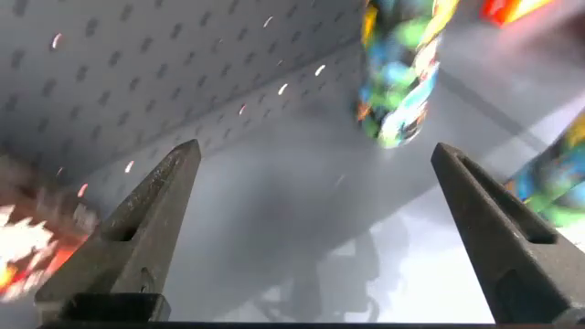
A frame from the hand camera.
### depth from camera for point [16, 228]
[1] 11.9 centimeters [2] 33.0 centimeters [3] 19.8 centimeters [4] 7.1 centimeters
[3] 19.8 centimeters

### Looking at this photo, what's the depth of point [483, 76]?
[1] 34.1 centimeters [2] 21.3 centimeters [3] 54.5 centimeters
[1] 34.1 centimeters

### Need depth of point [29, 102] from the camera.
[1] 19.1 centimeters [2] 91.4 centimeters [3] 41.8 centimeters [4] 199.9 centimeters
[1] 19.1 centimeters

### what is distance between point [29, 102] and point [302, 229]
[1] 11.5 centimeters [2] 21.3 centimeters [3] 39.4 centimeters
[2] 21.3 centimeters

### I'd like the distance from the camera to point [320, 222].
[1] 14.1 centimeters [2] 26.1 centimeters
[2] 26.1 centimeters

